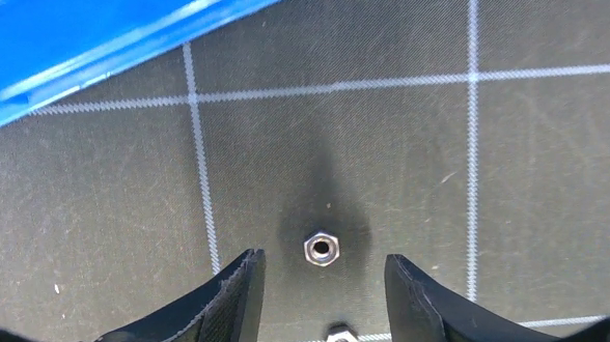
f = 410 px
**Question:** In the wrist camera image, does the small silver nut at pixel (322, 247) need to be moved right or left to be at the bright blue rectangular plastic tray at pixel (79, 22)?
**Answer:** Left

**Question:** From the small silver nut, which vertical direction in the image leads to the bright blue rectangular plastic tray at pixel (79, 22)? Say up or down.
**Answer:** Up

